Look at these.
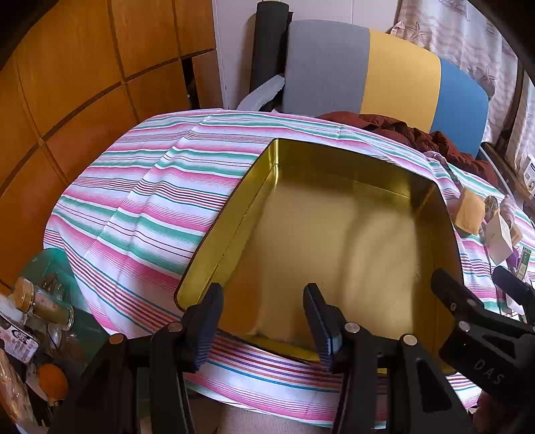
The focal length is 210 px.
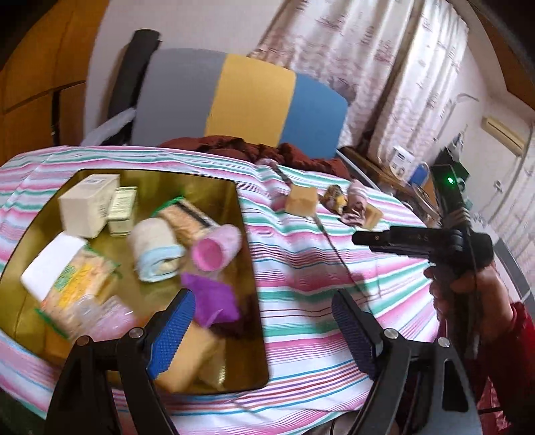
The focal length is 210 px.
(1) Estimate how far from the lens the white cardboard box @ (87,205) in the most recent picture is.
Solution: 6.4 inches
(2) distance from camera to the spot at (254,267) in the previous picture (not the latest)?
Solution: 8.7 inches
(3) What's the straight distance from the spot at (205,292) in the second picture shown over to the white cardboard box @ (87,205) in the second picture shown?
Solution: 6.4 inches
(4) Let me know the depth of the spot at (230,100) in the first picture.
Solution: 47.0 inches
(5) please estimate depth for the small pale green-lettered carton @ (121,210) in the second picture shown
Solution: 8.5 inches
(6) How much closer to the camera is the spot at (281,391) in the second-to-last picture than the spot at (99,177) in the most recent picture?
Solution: 2.7 inches
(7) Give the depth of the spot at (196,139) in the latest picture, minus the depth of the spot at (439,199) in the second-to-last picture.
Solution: 18.0 inches
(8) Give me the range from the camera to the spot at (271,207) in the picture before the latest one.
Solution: 10.7 inches
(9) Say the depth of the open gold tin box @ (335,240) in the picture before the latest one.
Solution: 9.3 inches
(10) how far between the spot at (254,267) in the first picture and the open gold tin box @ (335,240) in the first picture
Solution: 4.0 inches
